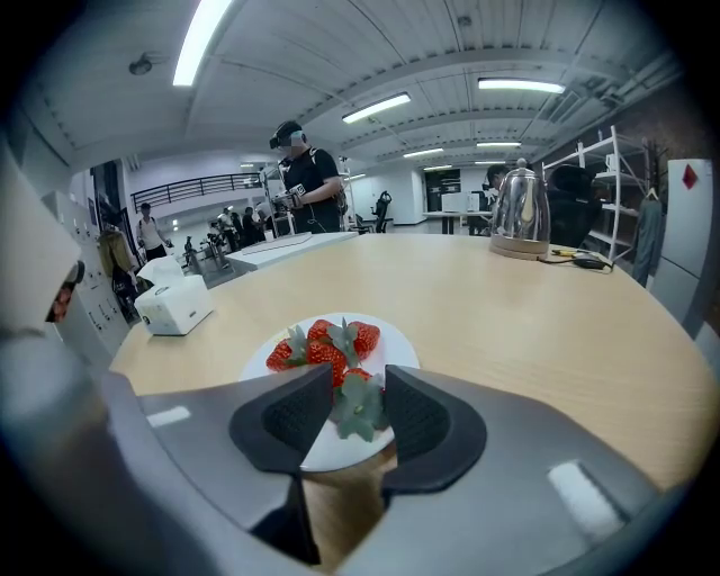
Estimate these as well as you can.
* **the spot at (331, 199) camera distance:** 1.18 meters.
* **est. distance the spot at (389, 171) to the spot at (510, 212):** 5.42 meters.
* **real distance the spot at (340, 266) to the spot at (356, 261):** 0.05 meters.
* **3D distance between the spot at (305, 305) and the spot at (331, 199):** 1.13 meters.
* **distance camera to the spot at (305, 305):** 0.25 meters.
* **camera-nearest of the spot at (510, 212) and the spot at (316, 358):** The spot at (316, 358).
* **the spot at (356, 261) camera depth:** 0.43 meters.
